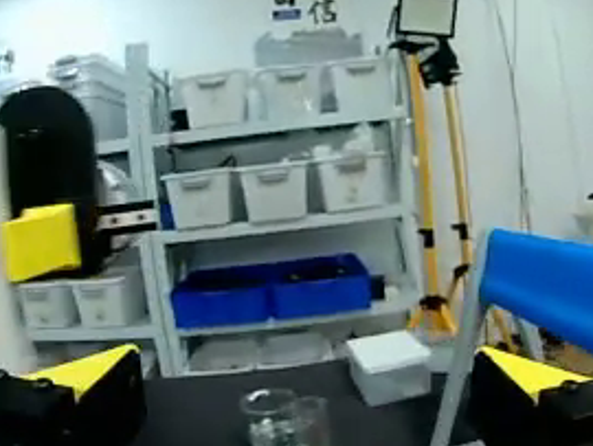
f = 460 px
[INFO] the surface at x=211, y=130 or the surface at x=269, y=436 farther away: surface at x=211, y=130
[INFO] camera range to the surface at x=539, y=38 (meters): 2.48
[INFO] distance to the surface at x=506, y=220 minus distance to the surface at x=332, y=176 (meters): 0.63
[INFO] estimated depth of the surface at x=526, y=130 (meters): 2.51
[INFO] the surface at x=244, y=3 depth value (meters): 2.40
